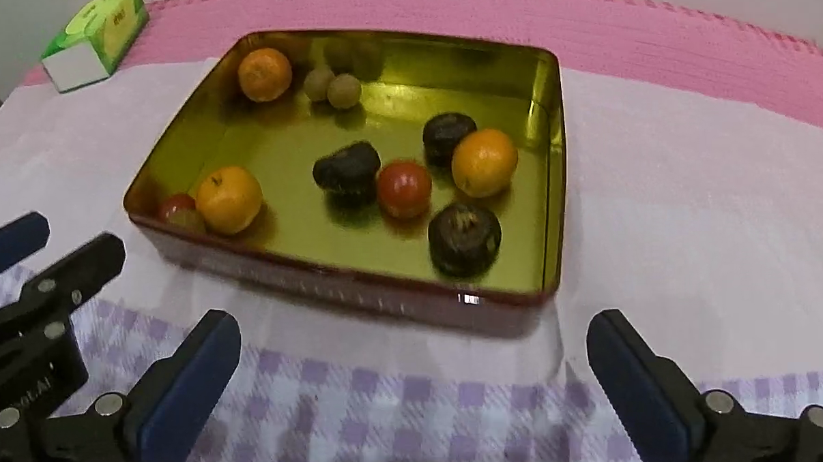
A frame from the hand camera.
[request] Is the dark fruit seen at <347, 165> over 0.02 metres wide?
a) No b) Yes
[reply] b
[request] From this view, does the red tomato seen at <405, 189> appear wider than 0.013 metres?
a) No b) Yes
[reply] b
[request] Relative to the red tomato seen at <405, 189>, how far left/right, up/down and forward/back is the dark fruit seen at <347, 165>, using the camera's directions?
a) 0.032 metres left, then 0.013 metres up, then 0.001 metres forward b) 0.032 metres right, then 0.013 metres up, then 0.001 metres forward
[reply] a
